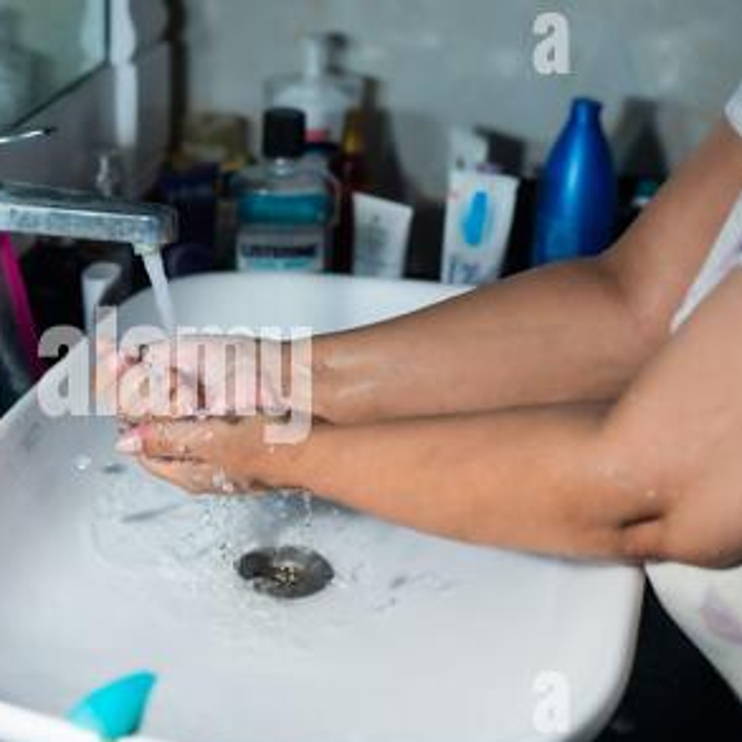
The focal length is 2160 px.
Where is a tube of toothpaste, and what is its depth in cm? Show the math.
Location: (477, 226)
Endpoints: (467, 282), (487, 173)
Size in pixels = sqrt((487 - 467)**2 + (282 - 173)**2) = 111 px
True size ~ 10.5 cm
Distance from the camera = focal length * true size / size in pixels = 2160 * 10.5 / 111 = 204.3 cm
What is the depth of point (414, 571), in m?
1.55
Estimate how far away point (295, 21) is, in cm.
218.4
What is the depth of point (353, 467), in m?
1.38
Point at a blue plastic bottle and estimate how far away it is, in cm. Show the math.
Location: (576, 191)
Endpoints: (565, 257), (591, 100)
Size in pixels = sqrt((591 - 565)**2 + (257 - 100)**2) = 159 px
True size ~ 14.9 cm
Distance from the camera = focal length * true size / size in pixels = 2160 * 14.9 / 159 = 202.4 cm
